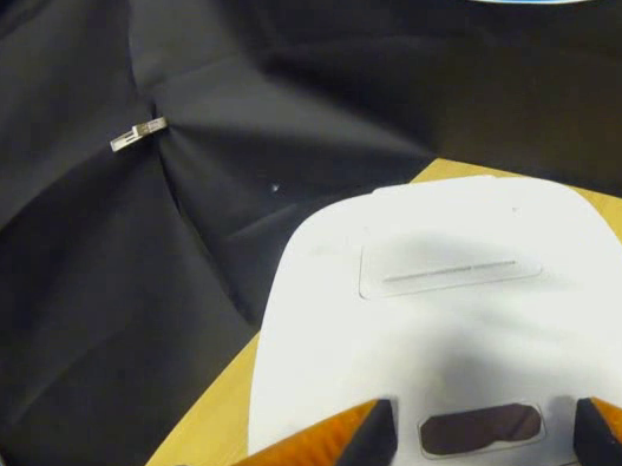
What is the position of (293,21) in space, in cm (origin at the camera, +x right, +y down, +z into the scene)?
(-6.7, -35.7, 50.5)

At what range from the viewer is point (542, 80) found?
0.351 metres

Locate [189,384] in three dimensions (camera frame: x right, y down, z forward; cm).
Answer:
(-32.7, 37.6, 81.2)

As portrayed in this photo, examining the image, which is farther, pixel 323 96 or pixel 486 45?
pixel 323 96

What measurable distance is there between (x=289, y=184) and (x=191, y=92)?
301mm

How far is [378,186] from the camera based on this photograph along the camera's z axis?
727 millimetres

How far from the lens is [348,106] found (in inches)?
24.13

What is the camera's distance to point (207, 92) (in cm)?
66.2

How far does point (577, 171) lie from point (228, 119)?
2.032 ft

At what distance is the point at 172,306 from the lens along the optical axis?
76.7cm

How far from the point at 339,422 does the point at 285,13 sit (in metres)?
0.590

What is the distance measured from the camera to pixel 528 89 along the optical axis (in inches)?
14.80

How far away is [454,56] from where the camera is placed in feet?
1.316

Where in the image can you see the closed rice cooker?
(465, 316)

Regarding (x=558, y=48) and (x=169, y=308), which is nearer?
(x=558, y=48)

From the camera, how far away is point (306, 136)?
69.4 cm

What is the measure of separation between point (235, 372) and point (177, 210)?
40.2 cm

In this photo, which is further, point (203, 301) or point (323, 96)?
point (203, 301)
